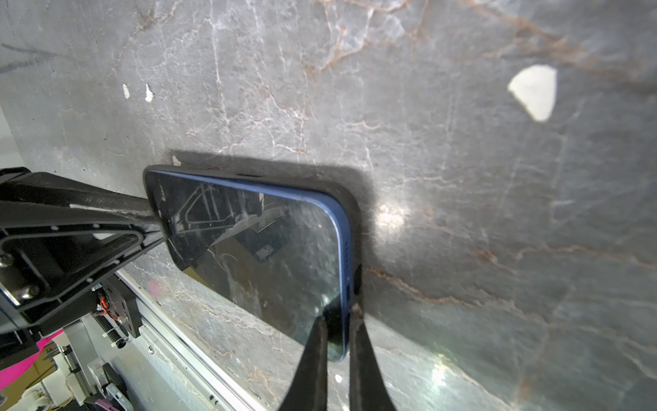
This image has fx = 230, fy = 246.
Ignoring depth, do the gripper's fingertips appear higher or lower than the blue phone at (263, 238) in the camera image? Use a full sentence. The gripper's fingertips are lower in the camera image.
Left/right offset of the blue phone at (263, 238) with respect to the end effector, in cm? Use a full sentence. The lateral move that lines the hand up with the blue phone at (263, 238) is 3.1 cm to the left.
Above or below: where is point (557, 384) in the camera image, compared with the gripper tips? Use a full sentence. In the camera image, point (557, 384) is below the gripper tips.
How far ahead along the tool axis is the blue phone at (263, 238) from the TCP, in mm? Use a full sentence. Projected onto the approach axis, the distance from the fingertips to the blue phone at (263, 238) comes to 22 mm.
